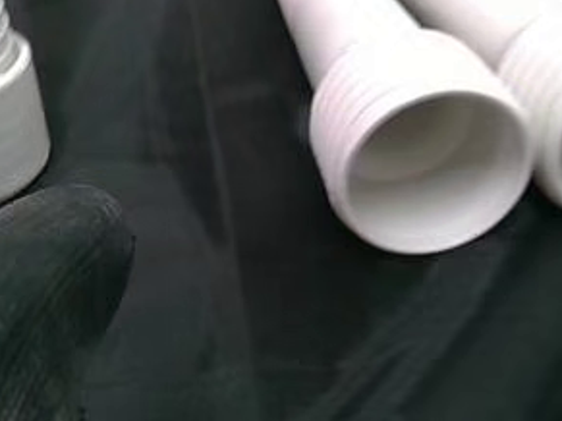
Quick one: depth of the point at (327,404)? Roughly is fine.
0.16 m

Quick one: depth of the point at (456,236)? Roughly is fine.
0.20 m

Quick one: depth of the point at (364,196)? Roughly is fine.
0.21 m

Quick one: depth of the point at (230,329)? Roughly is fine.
0.18 m

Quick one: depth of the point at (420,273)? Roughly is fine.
0.19 m

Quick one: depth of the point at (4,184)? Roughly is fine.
0.22 m

